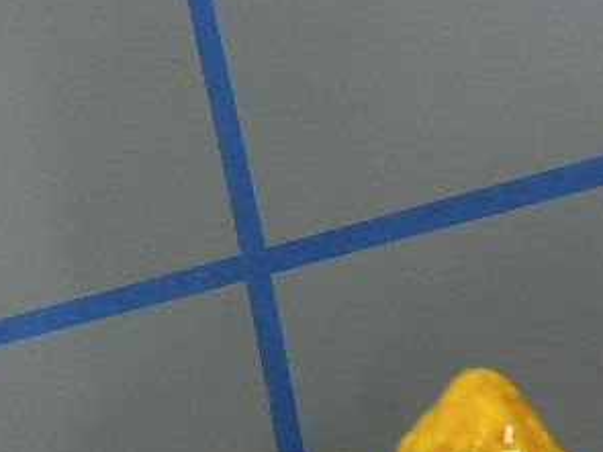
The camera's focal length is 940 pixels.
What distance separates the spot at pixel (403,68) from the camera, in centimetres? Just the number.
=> 34.3
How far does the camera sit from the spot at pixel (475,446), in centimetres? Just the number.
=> 13.9
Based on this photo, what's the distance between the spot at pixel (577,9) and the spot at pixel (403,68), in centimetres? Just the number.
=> 6.4
